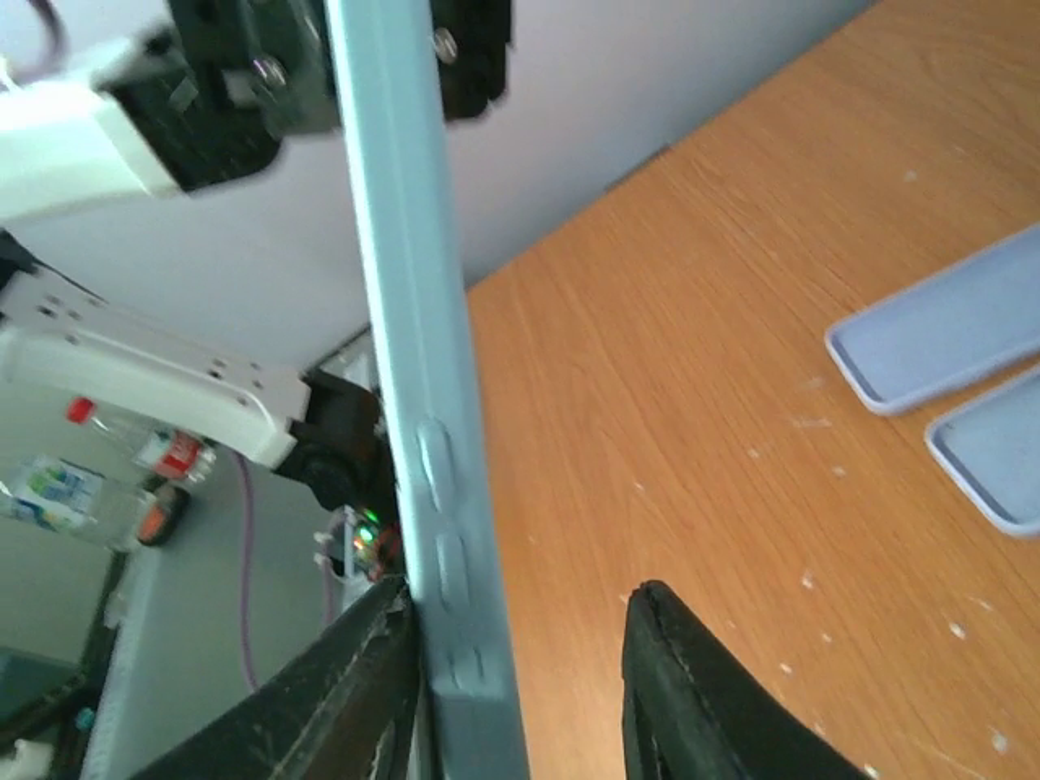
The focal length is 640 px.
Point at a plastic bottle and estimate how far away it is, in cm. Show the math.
Position in the image: (160, 447)
Edge pixels: (67, 415), (212, 468)
Size in pixels = sqrt((212 - 67)^2 + (468 - 415)^2) = 154 px
Actual size: about 18.4 cm
Distance = focal length * actual size / size in pixels = 640 * 18.4 / 154 = 76.5 cm
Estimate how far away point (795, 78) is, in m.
0.603
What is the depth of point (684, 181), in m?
0.616
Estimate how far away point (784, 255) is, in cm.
49.7
